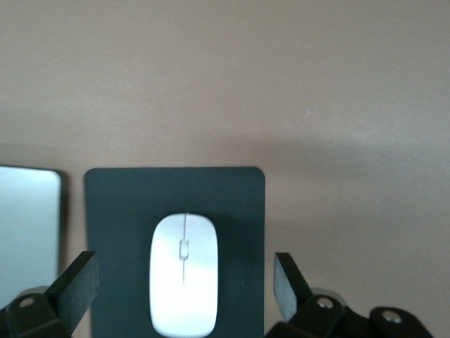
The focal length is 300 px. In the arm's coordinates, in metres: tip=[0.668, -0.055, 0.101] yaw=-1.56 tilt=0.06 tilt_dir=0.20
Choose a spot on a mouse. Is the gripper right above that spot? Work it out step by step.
Mouse: pixel (183, 245)
Going straight down, the gripper lands at: (194, 223)
Offset right in the picture ≈ -0.010 m
Offset up in the picture ≈ -0.018 m
Picture right, in the arm's axes = (cos(yaw), sin(yaw)) = (cos(-1.56), sin(-1.56)) = (0.011, -1.000)
Picture up, in the arm's axes = (-sin(yaw), cos(yaw)) = (1.000, 0.011)
Move = offset right · picture right + offset up · picture up = -0.010 · (0.011, -1.000) + (-0.018) · (1.000, 0.011) = (-0.018, 0.010) m
Goal = tip + move = (0.668, -0.055) + (-0.018, 0.010) = (0.650, -0.045) m
Length of the move = √((-0.018)² + 0.010²) = 0.021 m
Lined up (within 0.02 m)? 0.021 ≥ 0.02, so no
